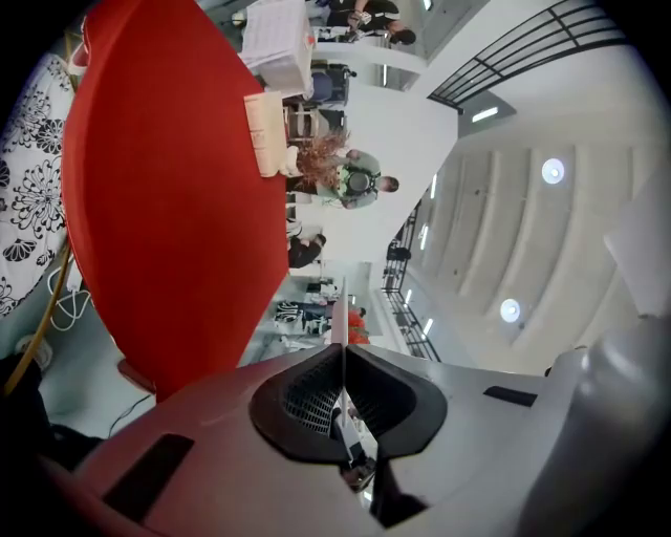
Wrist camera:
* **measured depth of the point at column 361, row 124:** 2.409 metres.
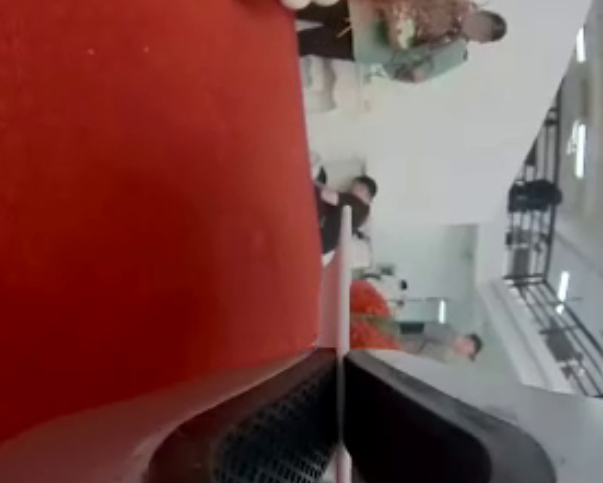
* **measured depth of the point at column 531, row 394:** 0.068 metres.
